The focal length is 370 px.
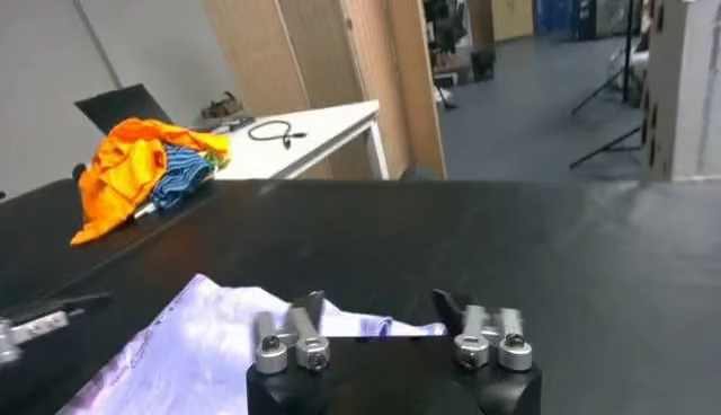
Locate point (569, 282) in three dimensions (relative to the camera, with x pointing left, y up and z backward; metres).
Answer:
(-0.177, -0.059, -0.314)

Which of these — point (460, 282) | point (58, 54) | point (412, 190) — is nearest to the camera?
point (460, 282)

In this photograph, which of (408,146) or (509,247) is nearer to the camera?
(509,247)

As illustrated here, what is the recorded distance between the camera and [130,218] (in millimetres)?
787

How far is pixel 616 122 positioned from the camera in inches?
102.35

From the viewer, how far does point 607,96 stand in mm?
3099

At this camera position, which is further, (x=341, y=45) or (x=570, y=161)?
(x=570, y=161)

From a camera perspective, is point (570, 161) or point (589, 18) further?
point (589, 18)

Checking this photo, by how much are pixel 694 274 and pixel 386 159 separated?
6.503 ft

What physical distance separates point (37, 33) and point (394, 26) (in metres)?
2.679

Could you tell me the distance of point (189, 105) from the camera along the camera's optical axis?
12.082 feet

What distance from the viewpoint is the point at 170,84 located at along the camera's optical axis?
351.0cm

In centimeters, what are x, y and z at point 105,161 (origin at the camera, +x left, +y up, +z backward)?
(56.9, 11.3, -81.1)

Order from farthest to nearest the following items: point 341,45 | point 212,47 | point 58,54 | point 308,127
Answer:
point 212,47
point 58,54
point 341,45
point 308,127

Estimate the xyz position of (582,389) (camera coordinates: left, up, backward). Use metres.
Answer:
(-0.141, -0.112, -0.234)

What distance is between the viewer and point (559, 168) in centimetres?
222.3

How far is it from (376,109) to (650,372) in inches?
42.48

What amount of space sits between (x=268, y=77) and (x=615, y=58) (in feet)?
9.757

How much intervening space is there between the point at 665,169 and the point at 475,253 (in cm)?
102.0

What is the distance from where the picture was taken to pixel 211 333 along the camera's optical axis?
0.958 ft

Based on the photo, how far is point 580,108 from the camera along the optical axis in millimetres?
3015

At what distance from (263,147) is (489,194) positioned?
75.9cm

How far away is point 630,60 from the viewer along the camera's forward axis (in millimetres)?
2872
